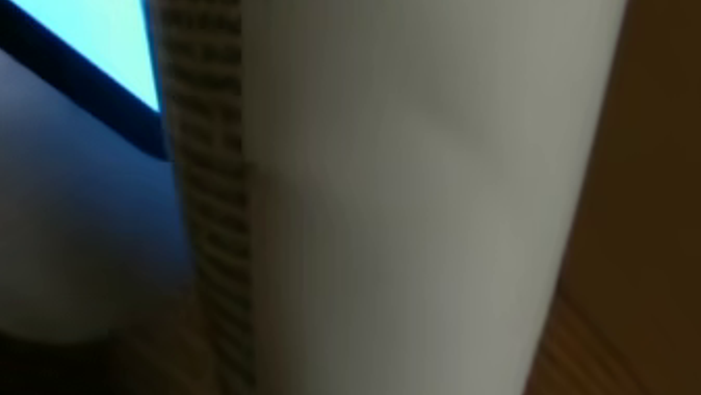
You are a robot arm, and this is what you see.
Q1. What's the z-distance of pixel x=321, y=192 from the camera? Answer in meters. Round it. Format: JSON
A1. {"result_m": 0.05}

Q2. What's the z-distance of pixel x=252, y=119 from the camera? Answer in meters. Round it. Format: JSON
A2. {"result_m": 0.05}

Q3. What's the z-distance of pixel x=444, y=65 from the camera? Answer in meters. Round it. Format: JSON
A3. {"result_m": 0.05}

Q4. What's the z-distance of pixel x=30, y=1 from the camera? Answer in meters. Round it. Format: JSON
A4. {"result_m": 0.10}

